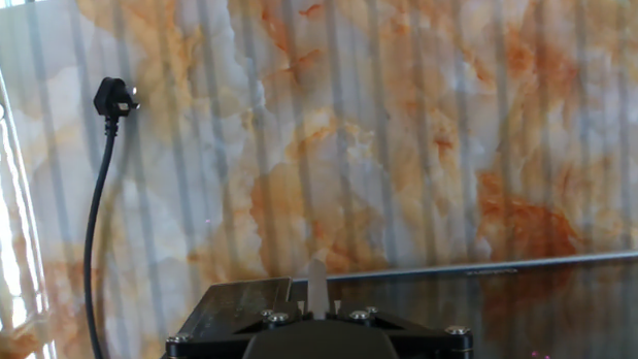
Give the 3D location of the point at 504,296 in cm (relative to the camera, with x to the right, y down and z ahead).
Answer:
(18.8, 11.8, 47.0)

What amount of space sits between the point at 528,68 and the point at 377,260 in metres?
0.240

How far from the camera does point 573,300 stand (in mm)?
470

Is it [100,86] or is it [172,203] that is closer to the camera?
[100,86]

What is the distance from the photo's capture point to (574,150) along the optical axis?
46.5cm

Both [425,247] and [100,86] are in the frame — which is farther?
[425,247]

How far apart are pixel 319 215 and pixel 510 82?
0.229 meters

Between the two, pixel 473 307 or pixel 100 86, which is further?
pixel 473 307

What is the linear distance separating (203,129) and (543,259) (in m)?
0.368

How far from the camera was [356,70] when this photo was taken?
1.493ft

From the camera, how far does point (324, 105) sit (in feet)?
1.500

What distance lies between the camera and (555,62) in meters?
0.457

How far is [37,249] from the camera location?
1.531 feet

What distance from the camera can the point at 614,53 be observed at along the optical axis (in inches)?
18.00

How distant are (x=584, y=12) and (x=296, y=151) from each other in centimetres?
31.0

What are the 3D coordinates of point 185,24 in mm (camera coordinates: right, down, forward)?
(-128, -148, 449)

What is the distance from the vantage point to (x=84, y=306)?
1.552 feet

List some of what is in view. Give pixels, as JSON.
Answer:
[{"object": "handle", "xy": [316, 283]}]
